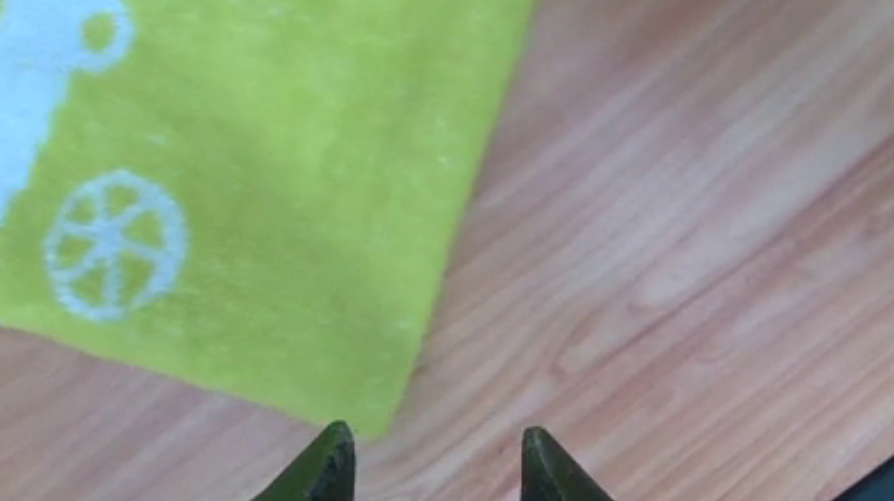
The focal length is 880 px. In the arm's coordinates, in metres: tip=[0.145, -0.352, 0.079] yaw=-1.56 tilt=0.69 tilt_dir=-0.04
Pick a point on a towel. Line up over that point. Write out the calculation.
Towel: pixel (127, 75)
Where the gripper would land: (426, 370)
Error right in the picture ≈ -0.064 m
Error up in the picture ≈ 0.069 m
Picture right, in the arm's axes = (cos(yaw), sin(yaw)) = (cos(-1.56), sin(-1.56)) = (0.011, -1.000)
Picture up, in the arm's axes = (-sin(yaw), cos(yaw)) = (1.000, 0.011)
Move = error right · picture right + error up · picture up = -0.064 · (0.011, -1.000) + 0.069 · (1.000, 0.011) = (0.068, 0.065) m
New position = tip + move = (0.145, -0.352) + (0.068, 0.065) = (0.213, -0.287) m
Distance to move = √(0.068² + 0.065²) = 0.094 m
Lined up before the move (within 0.02 m)? 0.094 ≥ 0.02, so no
